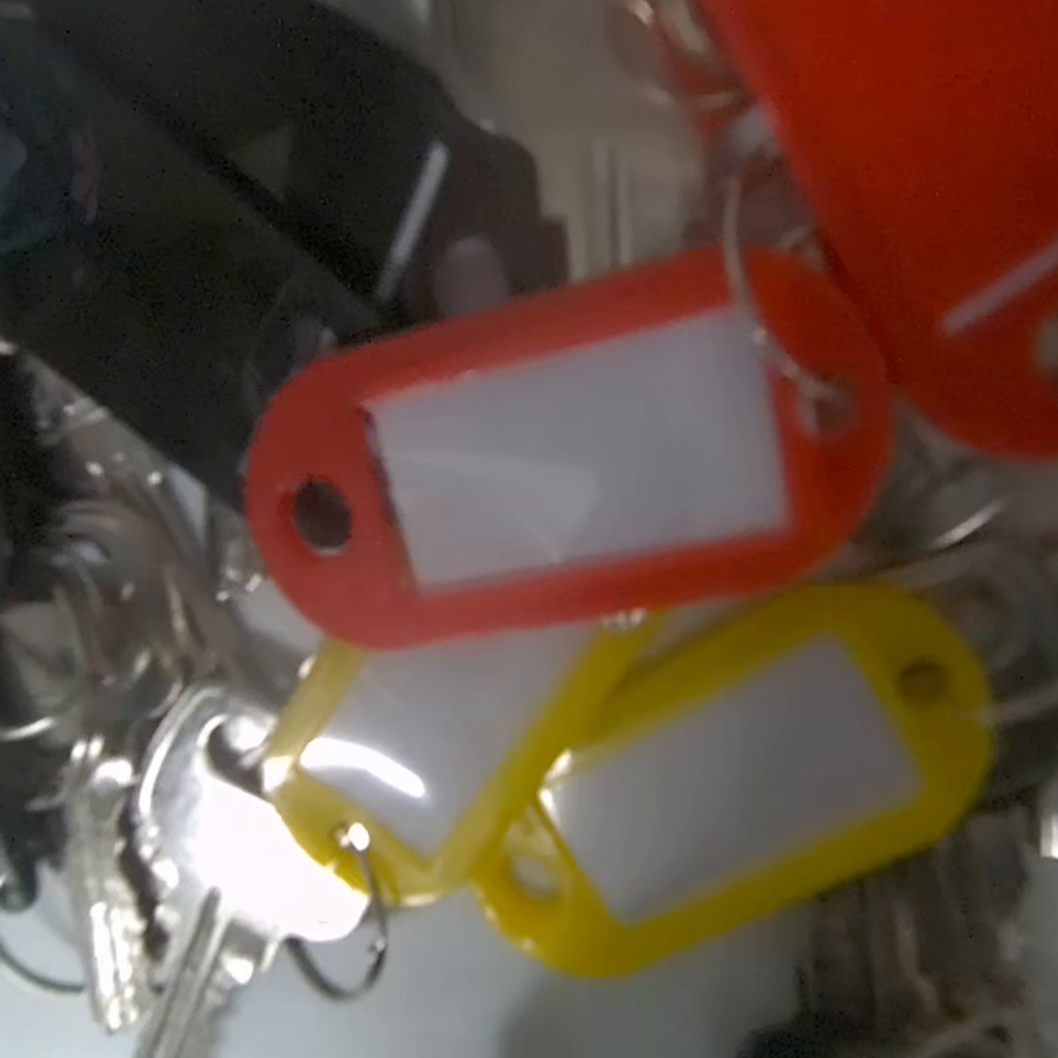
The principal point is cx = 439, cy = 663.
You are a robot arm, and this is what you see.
> camera frame is x forward, y left, z up. where is the yellow tag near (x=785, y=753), in millimeters?
(78, -25, -8)
